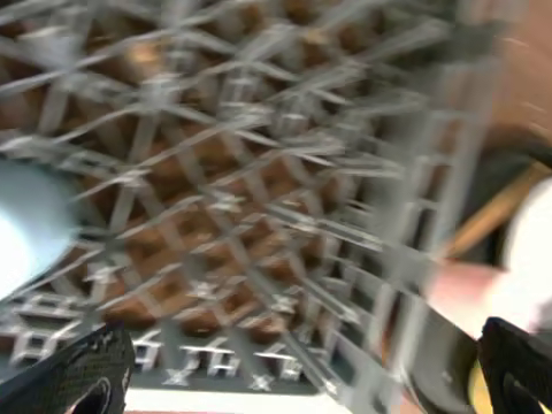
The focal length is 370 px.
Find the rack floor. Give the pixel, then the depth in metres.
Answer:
(308,380), 0.342 metres

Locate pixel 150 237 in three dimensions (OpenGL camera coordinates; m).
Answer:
(-0.092, -0.022, -0.283)

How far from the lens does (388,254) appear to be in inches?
12.20

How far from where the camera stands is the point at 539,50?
418 mm

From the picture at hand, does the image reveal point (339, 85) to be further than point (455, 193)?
Yes

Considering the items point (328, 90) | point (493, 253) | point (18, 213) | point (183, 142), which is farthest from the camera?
point (493, 253)

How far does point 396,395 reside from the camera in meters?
0.272

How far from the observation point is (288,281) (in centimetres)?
33.3

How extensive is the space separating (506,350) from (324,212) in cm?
25.8

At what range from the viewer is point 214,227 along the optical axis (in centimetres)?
30.1

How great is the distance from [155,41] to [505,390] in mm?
278

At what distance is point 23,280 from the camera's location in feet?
0.620

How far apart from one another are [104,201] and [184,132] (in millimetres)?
74

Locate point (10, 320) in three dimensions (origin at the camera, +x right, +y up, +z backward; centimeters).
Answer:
(-17.2, -7.4, -25.8)

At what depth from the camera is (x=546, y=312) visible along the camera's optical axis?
0.459 meters

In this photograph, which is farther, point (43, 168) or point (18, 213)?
point (43, 168)

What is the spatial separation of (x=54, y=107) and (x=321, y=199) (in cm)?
20.9

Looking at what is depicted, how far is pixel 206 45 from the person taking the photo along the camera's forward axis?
277 millimetres
